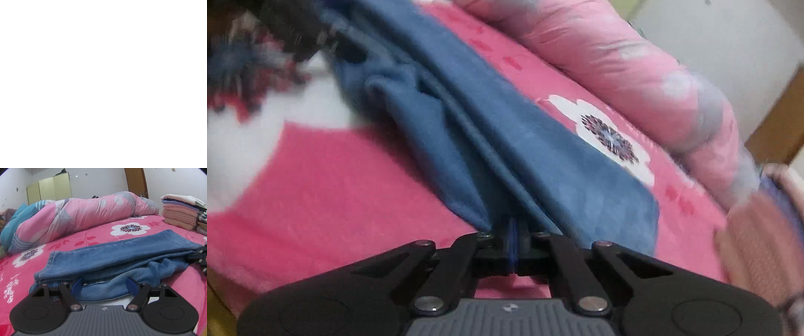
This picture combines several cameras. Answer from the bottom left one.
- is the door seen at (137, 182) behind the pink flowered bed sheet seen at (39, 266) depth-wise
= Yes
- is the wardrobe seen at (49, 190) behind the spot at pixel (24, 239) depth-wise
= Yes
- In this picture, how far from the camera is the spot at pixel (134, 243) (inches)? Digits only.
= 11.0
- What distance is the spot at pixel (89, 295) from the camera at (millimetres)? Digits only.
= 137
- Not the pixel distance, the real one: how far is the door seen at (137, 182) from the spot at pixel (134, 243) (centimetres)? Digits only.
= 244.3
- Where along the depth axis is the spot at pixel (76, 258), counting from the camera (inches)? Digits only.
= 9.3
